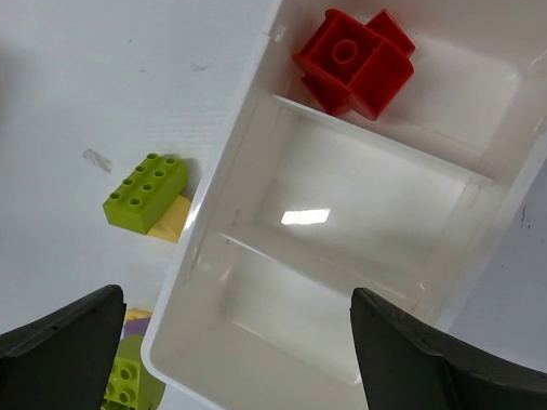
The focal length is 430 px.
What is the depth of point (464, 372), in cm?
7.5
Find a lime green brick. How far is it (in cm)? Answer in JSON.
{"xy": [145, 196], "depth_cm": 29.5}
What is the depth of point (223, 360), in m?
0.28
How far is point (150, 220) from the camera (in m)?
0.29
